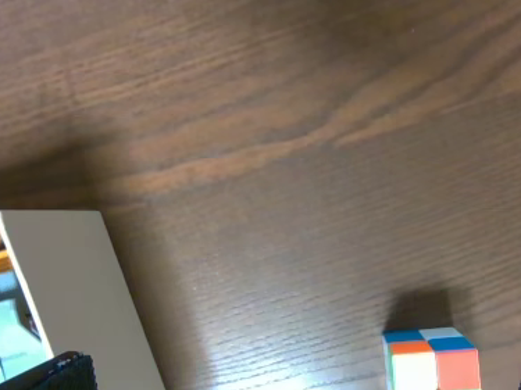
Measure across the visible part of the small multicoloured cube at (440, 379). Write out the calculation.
True size ≈ 5.2 cm
Edges: (388, 384), (478, 377)
Apparent size = √((478 − 388)² + (384 − 377)²) = 90 px
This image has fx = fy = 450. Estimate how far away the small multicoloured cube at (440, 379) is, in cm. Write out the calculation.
Distance = focal length × true size ÷ apparent size = 450 × 5.2 ÷ 90 = 26.0 cm
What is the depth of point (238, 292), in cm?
32.0
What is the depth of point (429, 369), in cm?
26.3
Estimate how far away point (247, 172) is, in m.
0.317
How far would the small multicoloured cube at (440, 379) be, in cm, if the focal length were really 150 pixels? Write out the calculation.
Distance = focal length × true size ÷ apparent size = 150 × 5.2 ÷ 90 = 8.7 cm
